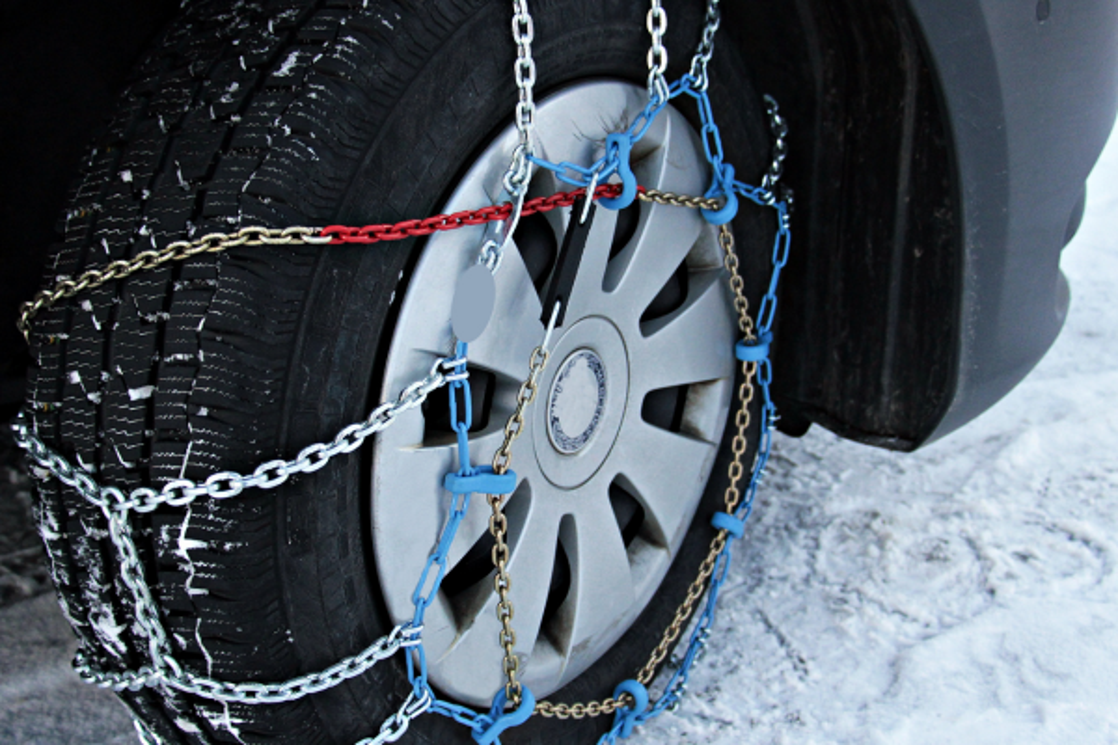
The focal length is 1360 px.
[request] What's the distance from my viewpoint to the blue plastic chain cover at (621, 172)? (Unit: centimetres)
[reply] approx. 85.5 cm
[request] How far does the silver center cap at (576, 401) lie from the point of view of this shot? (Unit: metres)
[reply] approx. 0.899 m
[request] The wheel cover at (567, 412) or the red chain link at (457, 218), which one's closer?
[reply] the red chain link
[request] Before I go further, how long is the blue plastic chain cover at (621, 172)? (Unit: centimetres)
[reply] approx. 4.8 cm
